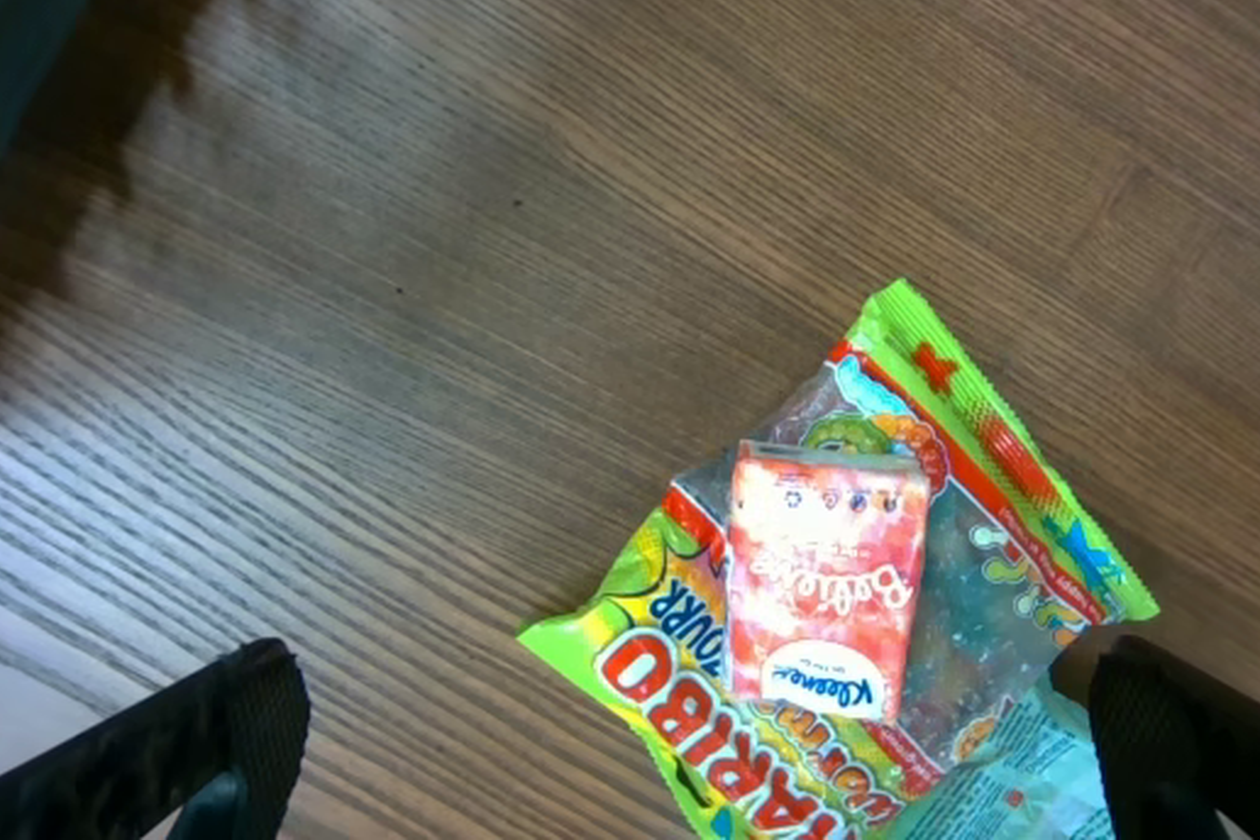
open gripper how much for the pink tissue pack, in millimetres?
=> 51 millimeters
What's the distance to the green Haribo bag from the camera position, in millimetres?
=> 237 millimeters
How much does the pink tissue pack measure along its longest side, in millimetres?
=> 72 millimeters
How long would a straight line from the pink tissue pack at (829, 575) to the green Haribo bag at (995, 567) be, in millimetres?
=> 60 millimeters
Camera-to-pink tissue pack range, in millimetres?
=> 210 millimeters
